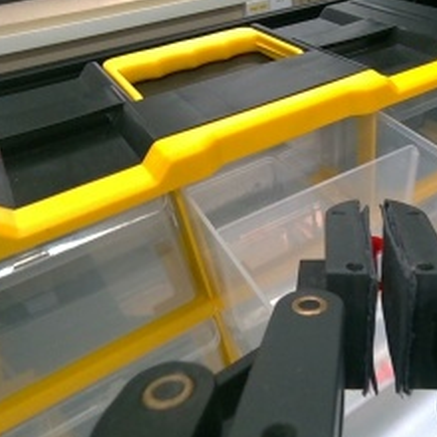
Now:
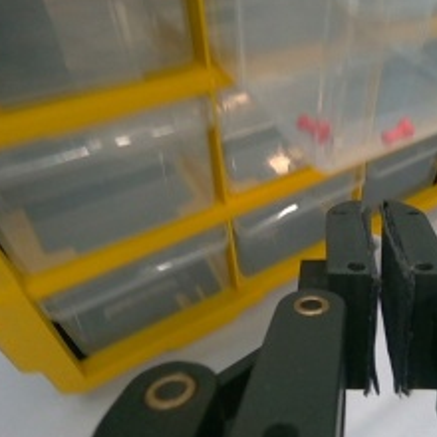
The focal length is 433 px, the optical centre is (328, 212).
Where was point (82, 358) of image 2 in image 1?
out of view
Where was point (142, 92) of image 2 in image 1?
[154, 336]
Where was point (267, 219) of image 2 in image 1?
hidden
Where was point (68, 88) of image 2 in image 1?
[91, 349]
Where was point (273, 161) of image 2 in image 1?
hidden
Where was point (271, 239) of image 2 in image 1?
hidden
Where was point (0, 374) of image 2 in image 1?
out of view
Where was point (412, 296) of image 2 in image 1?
on the gripper
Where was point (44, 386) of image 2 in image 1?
out of view
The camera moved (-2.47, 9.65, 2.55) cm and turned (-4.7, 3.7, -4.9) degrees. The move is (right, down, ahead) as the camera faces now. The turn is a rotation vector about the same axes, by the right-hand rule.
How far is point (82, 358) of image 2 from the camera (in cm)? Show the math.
Same point in image 1: out of view, so can't triangulate
Depth by eye ~ 29.9 cm
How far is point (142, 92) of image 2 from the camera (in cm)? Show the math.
Same point in image 1: (154, 336)
Lens distortion: small
With the camera's turn undone = (154, 336) rotated by (4.7, -3.7, 4.9) degrees = (116, 285)
Disparity in y = 285 - 92 = 193 px
Pixels from centre = 285 - 212 = 73 px
Depth = (focal length * move down - pixels from centre * move ahead) / disparity = (433 * 9.65 - 73 * 2.55) / 193 = (4178.45 - 186.15) / 193 = 3992.3 / 193 = 20.7 cm
